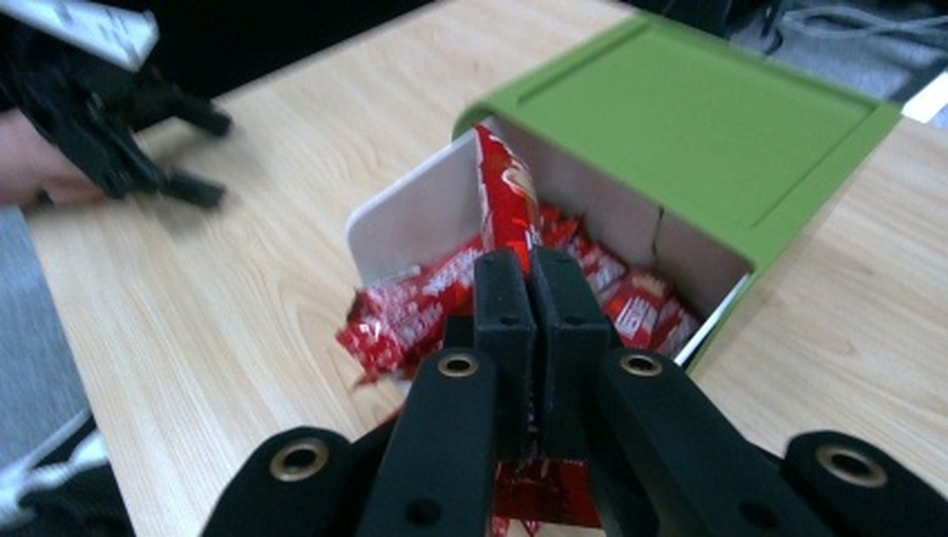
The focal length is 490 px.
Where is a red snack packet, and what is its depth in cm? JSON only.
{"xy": [642, 291], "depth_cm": 22.3}
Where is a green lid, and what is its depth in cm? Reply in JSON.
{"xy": [730, 135], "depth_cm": 20.4}
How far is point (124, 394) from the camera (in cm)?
28.3
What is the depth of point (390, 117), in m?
0.44
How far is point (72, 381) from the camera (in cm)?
106.1
